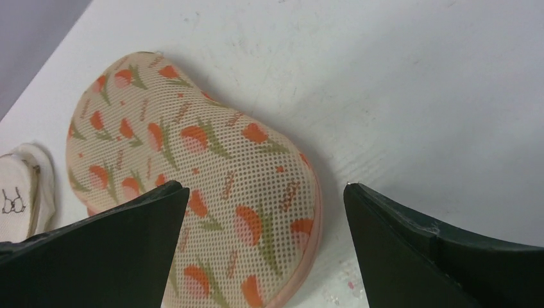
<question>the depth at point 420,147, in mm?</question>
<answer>~196 mm</answer>
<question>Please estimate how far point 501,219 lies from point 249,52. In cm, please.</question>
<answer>~23.8 cm</answer>
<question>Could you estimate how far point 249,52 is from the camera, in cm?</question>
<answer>~27.1 cm</answer>
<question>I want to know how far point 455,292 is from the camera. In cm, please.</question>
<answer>~6.3 cm</answer>
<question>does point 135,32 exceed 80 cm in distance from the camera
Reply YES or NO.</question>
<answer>NO</answer>
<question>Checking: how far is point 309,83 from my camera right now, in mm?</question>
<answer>~240 mm</answer>
